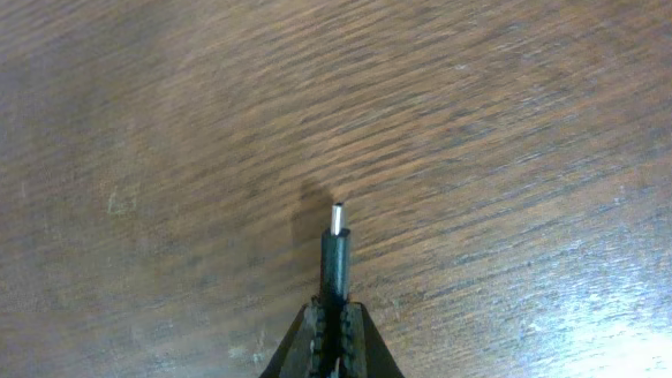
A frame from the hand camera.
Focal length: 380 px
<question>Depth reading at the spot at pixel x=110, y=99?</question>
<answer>4in</answer>
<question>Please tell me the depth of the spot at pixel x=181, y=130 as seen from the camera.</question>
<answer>4in</answer>
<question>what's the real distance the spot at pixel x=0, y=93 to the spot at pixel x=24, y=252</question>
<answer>2in</answer>
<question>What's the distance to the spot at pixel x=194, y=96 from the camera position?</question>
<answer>4in</answer>
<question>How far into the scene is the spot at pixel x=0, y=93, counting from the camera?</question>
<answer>5in</answer>
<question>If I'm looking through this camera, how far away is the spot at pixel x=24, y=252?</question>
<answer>4in</answer>
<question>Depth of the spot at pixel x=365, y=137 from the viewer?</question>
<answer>4in</answer>
